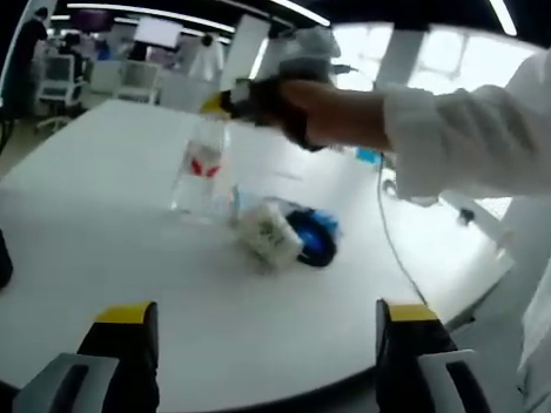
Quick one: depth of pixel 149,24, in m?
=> 2.286
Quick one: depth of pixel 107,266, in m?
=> 0.235
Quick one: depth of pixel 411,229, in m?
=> 0.752
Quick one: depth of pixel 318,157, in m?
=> 1.148
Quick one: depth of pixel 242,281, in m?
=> 0.309
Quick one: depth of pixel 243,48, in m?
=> 4.893
